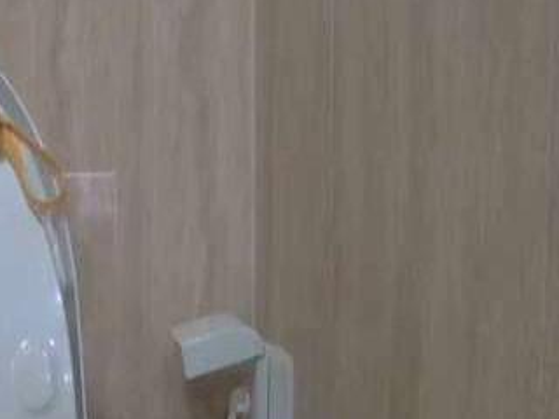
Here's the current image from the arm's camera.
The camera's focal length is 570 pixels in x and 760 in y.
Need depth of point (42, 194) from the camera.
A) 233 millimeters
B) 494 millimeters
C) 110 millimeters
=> B
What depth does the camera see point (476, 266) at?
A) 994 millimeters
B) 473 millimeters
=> B
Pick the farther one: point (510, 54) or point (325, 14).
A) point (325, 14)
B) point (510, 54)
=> A
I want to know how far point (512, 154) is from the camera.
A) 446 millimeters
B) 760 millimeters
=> A
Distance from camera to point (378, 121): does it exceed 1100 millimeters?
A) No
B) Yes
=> A
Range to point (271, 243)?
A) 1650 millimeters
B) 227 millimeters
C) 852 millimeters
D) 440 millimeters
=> C
